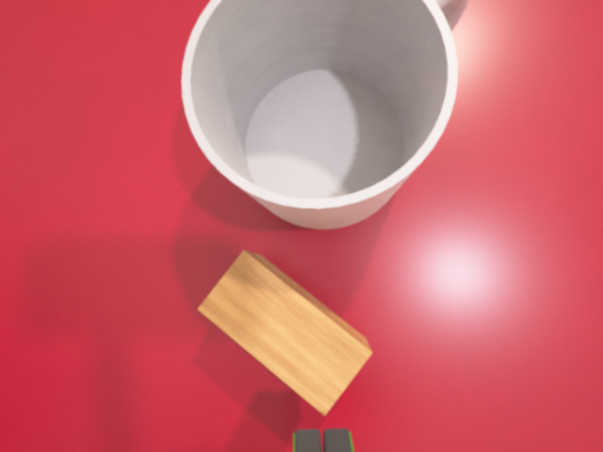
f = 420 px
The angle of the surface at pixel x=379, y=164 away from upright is 90 degrees.
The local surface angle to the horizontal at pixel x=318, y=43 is 88 degrees.
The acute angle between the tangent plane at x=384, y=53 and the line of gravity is 2 degrees.
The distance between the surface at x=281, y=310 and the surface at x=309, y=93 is 10.7 cm.
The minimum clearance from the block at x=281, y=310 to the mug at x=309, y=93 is 1.9 cm.
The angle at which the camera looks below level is 82 degrees.
